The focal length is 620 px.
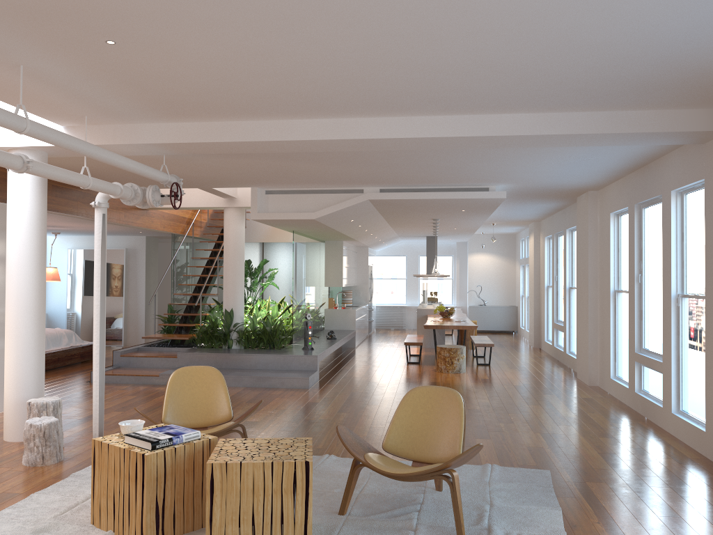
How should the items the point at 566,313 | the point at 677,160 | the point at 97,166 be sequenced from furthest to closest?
the point at 566,313 > the point at 97,166 > the point at 677,160

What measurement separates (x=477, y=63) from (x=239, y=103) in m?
1.86

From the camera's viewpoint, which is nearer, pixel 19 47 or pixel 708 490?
pixel 19 47

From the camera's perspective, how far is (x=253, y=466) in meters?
3.21

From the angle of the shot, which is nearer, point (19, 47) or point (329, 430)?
point (19, 47)

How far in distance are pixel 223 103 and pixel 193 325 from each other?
6191 millimetres

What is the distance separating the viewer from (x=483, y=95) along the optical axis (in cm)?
446

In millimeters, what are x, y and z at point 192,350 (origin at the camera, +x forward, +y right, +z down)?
(9285, -2466, 1251)

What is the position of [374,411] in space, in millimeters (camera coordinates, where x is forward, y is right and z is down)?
(6853, 205, 1596)

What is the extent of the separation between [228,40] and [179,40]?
27 cm

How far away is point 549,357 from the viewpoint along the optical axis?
11.7 m

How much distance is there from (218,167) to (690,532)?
18.0 ft

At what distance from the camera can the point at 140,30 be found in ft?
10.8

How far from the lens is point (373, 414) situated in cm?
671

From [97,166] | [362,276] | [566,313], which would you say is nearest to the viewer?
[97,166]

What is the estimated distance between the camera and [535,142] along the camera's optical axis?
519 cm

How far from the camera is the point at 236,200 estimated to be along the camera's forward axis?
962 cm

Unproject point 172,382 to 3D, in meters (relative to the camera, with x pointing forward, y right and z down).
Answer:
(4.99, -1.49, 0.92)

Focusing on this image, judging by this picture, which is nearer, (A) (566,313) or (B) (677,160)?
(B) (677,160)

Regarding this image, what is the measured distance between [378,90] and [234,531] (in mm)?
2958

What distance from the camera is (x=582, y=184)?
7.98m

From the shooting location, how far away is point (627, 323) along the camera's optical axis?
24.6 ft

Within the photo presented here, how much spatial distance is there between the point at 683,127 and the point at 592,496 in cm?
286
